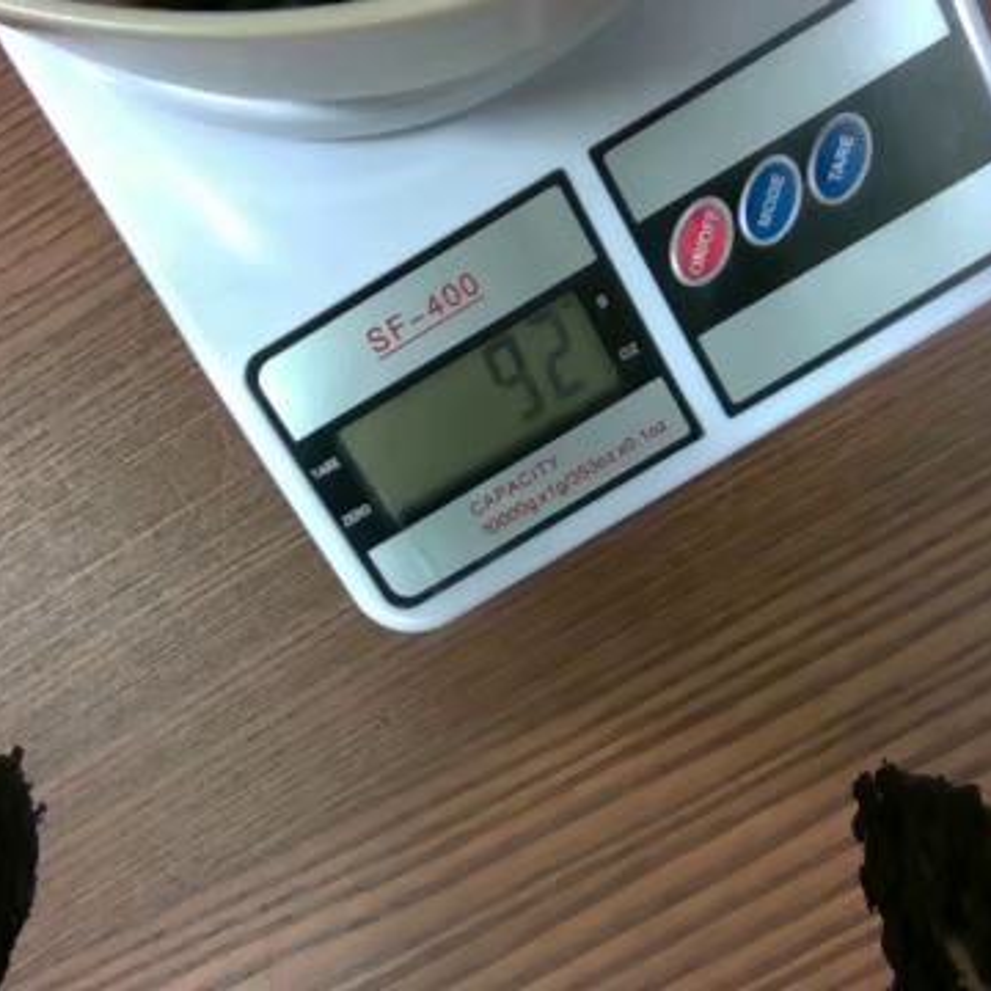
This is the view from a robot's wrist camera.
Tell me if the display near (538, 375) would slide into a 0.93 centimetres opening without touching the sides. no
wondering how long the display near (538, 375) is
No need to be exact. about 5 centimetres
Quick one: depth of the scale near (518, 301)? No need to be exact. about 16 centimetres
